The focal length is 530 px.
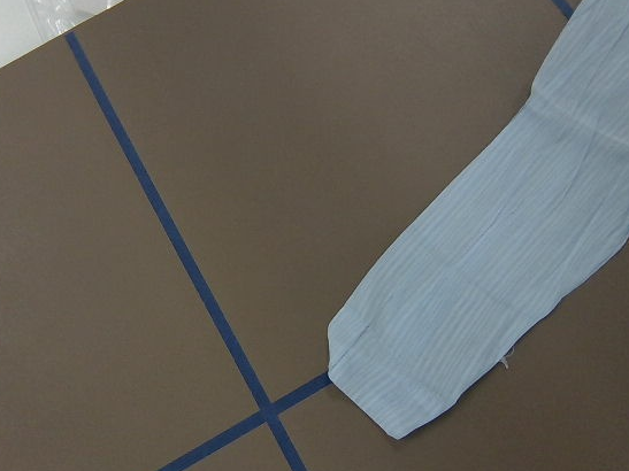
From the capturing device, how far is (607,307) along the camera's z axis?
42.5 centimetres

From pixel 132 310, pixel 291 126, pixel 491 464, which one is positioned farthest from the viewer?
pixel 291 126

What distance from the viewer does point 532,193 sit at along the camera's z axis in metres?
0.449

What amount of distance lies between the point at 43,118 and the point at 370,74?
0.301 meters

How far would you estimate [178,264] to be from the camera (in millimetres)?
448

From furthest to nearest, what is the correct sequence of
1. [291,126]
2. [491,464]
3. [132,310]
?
[291,126], [132,310], [491,464]

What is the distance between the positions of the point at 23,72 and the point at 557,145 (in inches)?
19.11

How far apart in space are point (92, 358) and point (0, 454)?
104 millimetres

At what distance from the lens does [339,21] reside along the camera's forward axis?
49.5cm

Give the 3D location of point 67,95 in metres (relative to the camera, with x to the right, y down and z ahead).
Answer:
(-0.229, -0.129, 0.490)

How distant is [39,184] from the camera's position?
47.1cm

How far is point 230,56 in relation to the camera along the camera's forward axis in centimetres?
49.2

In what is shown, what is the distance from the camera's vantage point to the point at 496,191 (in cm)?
45.1

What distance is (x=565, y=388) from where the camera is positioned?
1.353 feet

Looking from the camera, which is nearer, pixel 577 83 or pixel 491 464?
pixel 491 464

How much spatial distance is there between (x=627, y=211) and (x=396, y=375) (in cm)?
23.0

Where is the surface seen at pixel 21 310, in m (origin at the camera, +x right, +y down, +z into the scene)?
(-0.249, 0.064, 0.444)

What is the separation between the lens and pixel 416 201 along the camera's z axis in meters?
0.452

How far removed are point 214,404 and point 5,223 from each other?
24.6cm

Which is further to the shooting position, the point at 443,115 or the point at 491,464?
the point at 443,115

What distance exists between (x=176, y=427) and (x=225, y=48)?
0.335 metres

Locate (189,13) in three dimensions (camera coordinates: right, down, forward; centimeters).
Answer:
(-11.8, -21.0, 50.5)

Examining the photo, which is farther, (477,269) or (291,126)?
(291,126)
